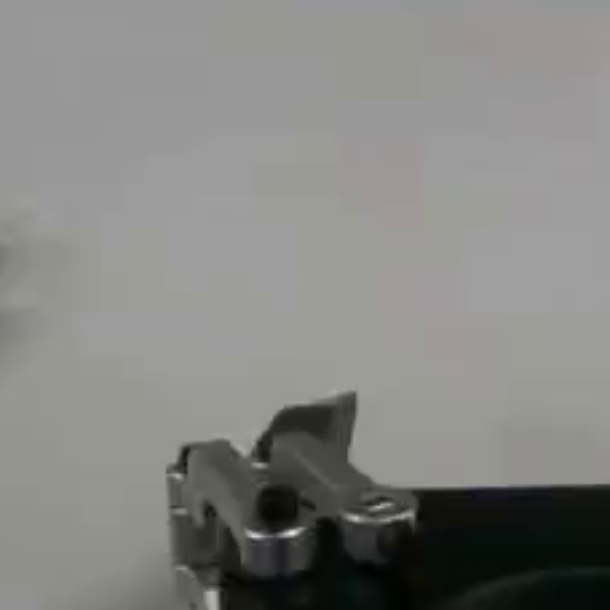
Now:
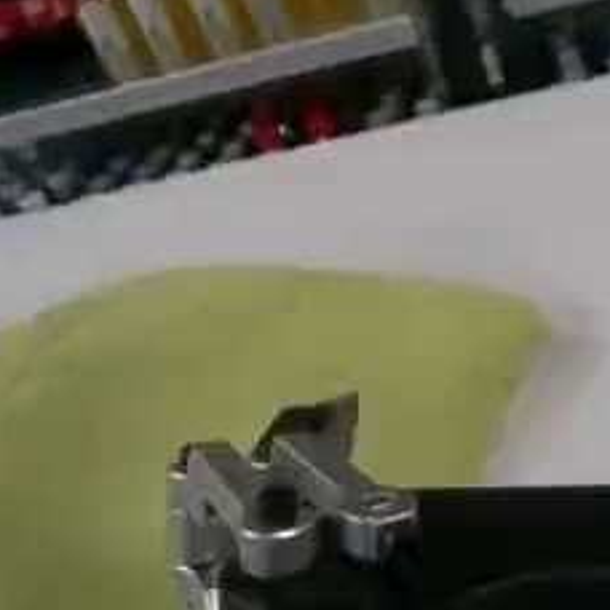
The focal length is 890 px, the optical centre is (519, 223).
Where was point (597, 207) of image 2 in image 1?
[421, 96]
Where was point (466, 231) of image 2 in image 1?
[294, 86]
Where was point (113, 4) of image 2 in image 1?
out of view
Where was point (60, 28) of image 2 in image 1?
out of view
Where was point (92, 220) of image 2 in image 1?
out of view
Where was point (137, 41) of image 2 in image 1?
out of view
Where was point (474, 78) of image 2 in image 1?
out of view
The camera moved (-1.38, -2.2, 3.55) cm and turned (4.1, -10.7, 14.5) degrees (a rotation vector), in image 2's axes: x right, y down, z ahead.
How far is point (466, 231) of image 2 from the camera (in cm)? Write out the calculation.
Same point in image 1: (294, 86)
Lens distortion: small
With the camera's turn undone = (294, 86) rotated by (-4.1, 10.7, -14.5) degrees = (446, 191)
Parallax in y = 191 - 231 = -40 px
Pixels from centre = 191 - 223 = -32 px
Depth = (focal length * move down - pixels from centre * move ahead) / parallax = (890 * (-2.2) - (-32) * 3.55) / (-40) = (-1958 - (-113.6)) / (-40) = -1844.4 / (-40) = 46.1 cm
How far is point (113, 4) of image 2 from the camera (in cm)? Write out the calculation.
Same point in image 1: out of view, so can't triangulate
Estimated depth ≈ 111.1 cm
